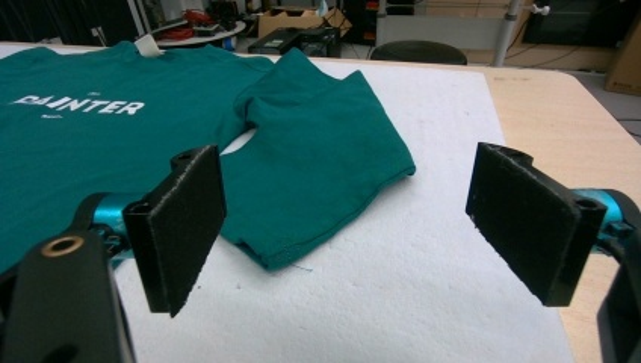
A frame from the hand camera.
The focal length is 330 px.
Can you measure the cuff at <318, 204> to the point at <58, 64>? -> 0.422 m.
Which object has the greater depth, the point at <215, 103> or the cuff at <318, 204>? -> The point at <215, 103>.
how far away is the point at <138, 115> from the camera in this shot -> 0.293 m.
I need to know: is the point at <439, 214> nearer the camera than the point at <346, 26> is? -> Yes.
Taking 0.05 m as the threshold, is the point at <576, 266> beyond it from the camera? -> Yes.
Measure the point at <346, 26> to the point at <439, 214>, straight line. -> 2.080 m.
